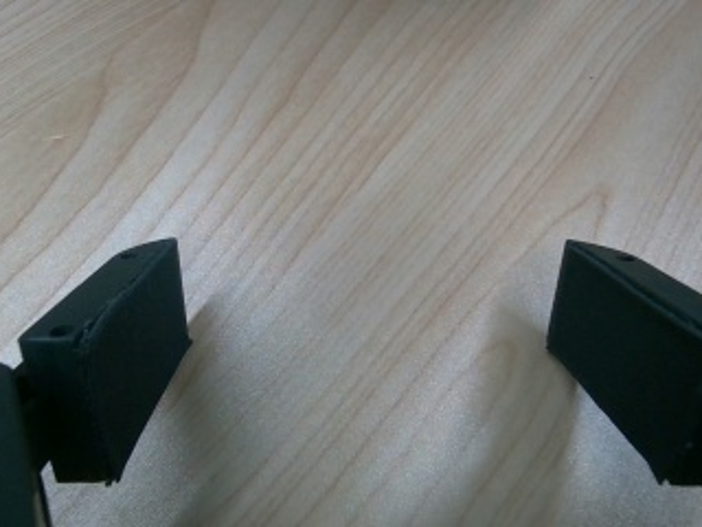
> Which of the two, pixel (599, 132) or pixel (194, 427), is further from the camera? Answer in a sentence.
Pixel (599, 132) is further away.
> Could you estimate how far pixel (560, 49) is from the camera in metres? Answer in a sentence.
I'd estimate 0.145 m.
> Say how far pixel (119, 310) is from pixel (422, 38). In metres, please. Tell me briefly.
Somewhere around 0.121 m.
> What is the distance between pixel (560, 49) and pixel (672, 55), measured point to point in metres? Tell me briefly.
Somewhere around 0.033 m.
